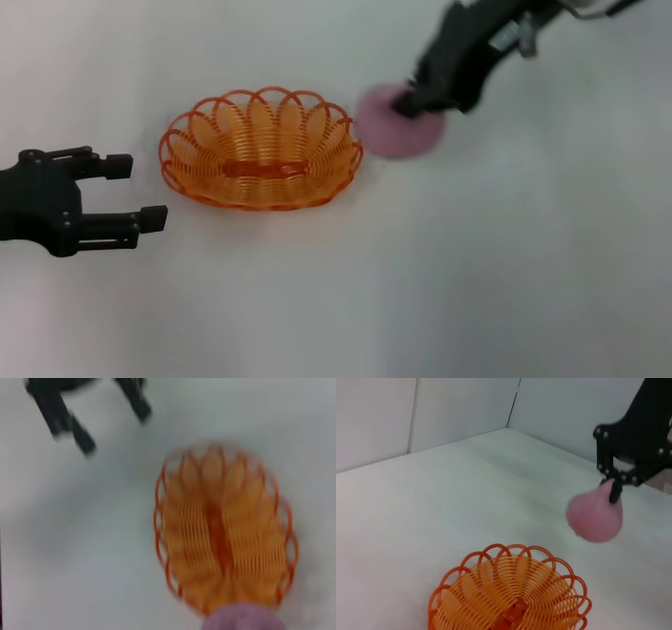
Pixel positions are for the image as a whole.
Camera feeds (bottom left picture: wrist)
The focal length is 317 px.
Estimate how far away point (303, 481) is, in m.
0.342
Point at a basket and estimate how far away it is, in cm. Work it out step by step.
Pixel: (225, 530)
Endpoints: (155, 534), (292, 523)
Size in the image = √((292 - 155)² + (534 - 523)²) = 137 px
Actual size ≈ 13.9 cm
Depth = focal length · actual size / size in the image = 317 · 13.9 / 137 = 32.2 cm
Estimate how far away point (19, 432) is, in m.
0.433
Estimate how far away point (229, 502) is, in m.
0.333
